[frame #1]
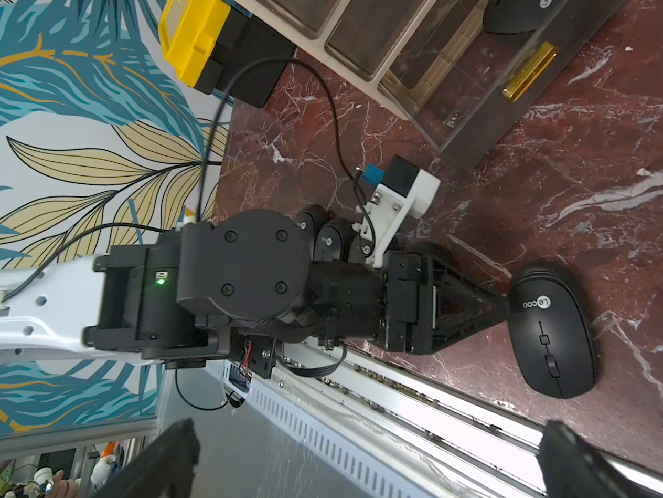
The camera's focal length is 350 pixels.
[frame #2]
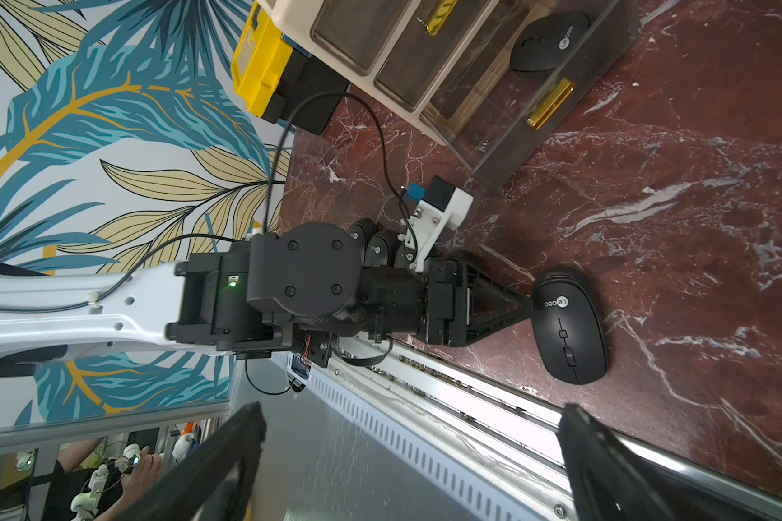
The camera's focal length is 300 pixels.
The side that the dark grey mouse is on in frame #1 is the right.
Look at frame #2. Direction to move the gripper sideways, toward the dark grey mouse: right.
